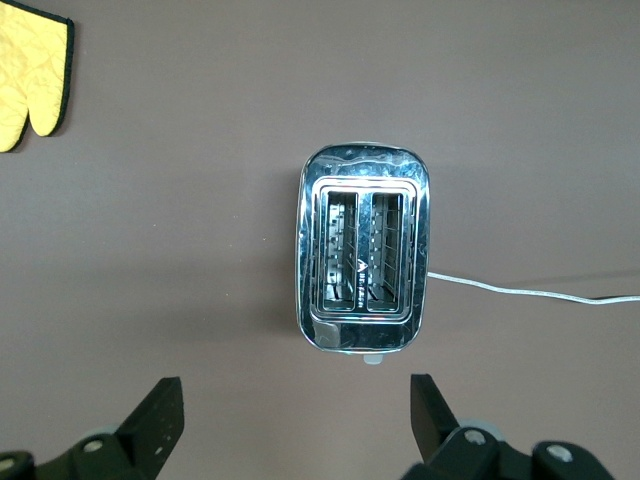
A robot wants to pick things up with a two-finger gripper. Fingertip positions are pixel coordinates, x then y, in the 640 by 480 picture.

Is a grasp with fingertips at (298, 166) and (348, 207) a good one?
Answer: No

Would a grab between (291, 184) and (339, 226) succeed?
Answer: Yes

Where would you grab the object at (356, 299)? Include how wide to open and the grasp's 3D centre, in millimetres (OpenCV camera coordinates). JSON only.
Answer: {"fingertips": [[289, 245], [334, 253]], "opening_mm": 56, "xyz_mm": [-13, 10, 478]}

